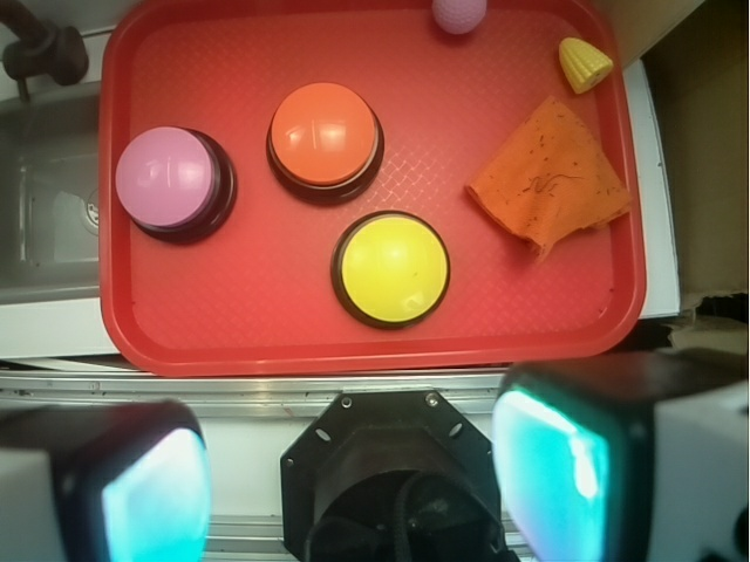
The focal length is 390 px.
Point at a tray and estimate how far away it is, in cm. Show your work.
Position in the image: (233, 338)
Opposite edges: (100, 189), (636, 185)
Size in pixels = √((636 - 100)² + (189 - 185)²) = 536 px
Physical size ≈ 40.8 cm
Depth = focal length × physical size / size in pixels = 390 × 40.8 / 536 = 29.7 cm
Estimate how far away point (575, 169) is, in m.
0.267
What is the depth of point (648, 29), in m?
0.255
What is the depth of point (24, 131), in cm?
29.2
